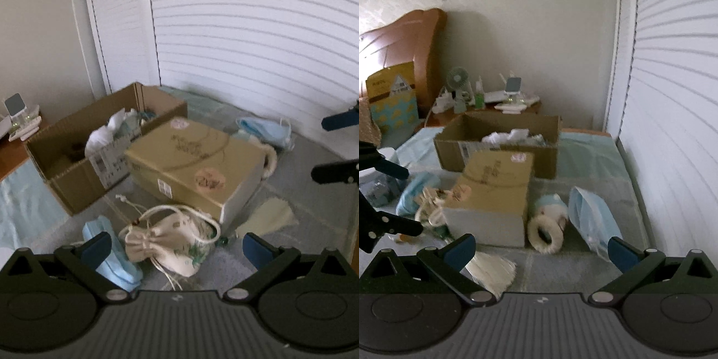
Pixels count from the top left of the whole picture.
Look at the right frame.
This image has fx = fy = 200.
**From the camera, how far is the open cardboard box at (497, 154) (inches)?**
11.8 inches

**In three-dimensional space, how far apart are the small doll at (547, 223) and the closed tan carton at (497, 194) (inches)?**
2.6 inches

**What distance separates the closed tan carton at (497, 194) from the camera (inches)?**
9.0 inches

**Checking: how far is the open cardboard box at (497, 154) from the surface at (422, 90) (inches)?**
33.0 inches

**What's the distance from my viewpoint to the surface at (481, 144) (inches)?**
12.8 inches

